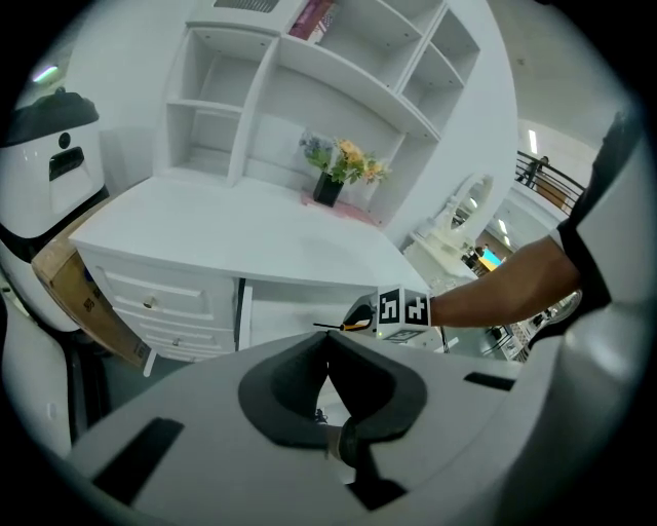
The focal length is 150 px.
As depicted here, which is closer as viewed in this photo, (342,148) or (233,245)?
(233,245)

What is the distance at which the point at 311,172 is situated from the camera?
0.70 metres

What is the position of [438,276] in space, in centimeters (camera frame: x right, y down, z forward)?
(77.0, 12.6, 92.1)

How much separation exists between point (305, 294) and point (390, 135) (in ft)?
2.87

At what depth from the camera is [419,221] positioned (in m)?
1.11

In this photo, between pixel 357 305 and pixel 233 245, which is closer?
pixel 233 245

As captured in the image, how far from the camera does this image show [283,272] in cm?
28.2

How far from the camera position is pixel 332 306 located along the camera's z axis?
0.43m

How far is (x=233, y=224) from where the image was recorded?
12.75 inches

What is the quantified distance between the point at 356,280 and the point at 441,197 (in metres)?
1.18

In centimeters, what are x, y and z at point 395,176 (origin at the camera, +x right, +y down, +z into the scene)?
(36.2, -43.1, 71.4)

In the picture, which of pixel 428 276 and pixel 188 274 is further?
pixel 428 276

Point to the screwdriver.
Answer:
(339, 328)

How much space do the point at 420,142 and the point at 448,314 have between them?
0.79 metres

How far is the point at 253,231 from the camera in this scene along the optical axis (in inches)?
13.18

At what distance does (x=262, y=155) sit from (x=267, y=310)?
2.150 feet

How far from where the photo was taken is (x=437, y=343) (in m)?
0.41

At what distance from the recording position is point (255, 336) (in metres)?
0.28
